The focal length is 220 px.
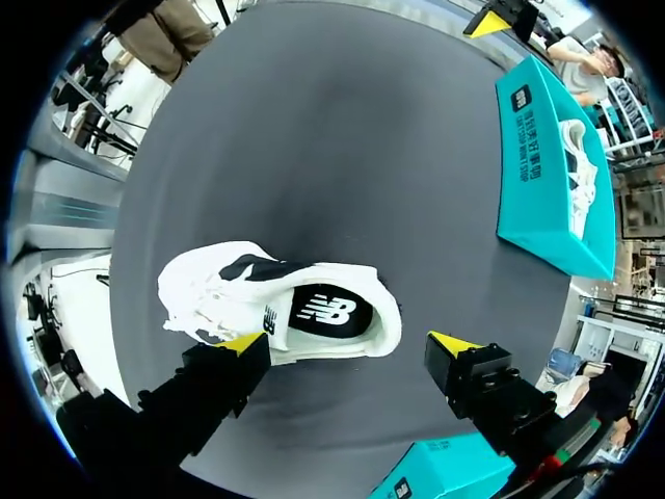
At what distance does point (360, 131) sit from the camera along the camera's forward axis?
263 mm

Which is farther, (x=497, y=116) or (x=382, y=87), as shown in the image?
(x=497, y=116)

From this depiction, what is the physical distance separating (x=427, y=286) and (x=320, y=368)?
182 mm

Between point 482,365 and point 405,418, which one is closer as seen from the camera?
point 482,365

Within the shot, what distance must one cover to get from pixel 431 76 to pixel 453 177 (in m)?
0.210

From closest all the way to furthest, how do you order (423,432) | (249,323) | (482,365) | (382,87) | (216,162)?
(482,365) → (249,323) → (216,162) → (382,87) → (423,432)

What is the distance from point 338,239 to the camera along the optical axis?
26.4 cm

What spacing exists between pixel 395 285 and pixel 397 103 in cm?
27.0

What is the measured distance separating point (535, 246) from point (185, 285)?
18.88 inches

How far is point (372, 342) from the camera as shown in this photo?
0.590ft

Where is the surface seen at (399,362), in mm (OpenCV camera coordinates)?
(71, 150, 276)

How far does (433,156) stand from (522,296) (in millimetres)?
288

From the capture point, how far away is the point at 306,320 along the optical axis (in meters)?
0.221

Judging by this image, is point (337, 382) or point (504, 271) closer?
point (337, 382)

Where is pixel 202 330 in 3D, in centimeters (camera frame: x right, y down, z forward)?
(-14.2, 7.2, 16.8)

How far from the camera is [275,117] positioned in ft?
0.824

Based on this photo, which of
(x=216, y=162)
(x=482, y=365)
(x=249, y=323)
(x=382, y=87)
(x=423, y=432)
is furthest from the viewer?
(x=423, y=432)

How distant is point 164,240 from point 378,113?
0.366 metres

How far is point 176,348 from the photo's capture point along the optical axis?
242mm

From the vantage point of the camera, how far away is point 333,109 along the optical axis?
0.850 feet

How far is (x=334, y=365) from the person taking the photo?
268mm

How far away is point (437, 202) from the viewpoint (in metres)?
0.276

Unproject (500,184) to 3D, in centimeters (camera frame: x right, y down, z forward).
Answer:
(25.3, -11.9, 28.7)
